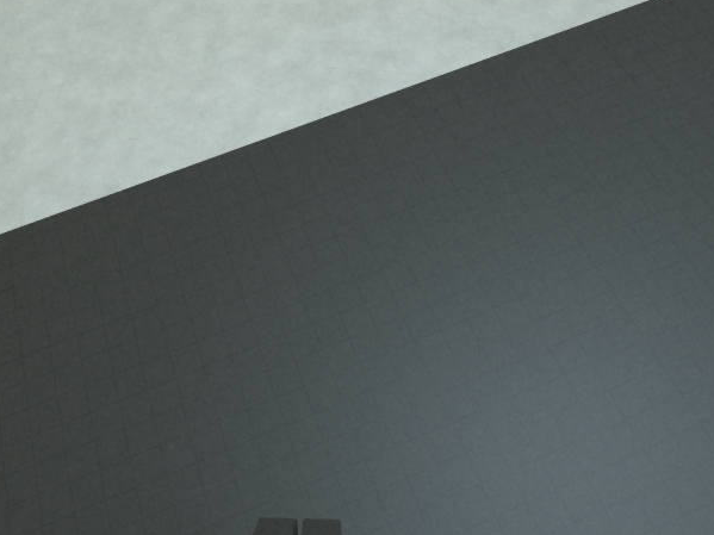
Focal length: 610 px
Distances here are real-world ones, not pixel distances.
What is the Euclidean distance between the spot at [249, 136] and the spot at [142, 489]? About 1047 mm.
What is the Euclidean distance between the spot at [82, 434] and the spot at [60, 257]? About 69 mm.
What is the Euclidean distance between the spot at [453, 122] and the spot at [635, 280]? About 91 mm.
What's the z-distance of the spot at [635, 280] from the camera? About 203 mm.
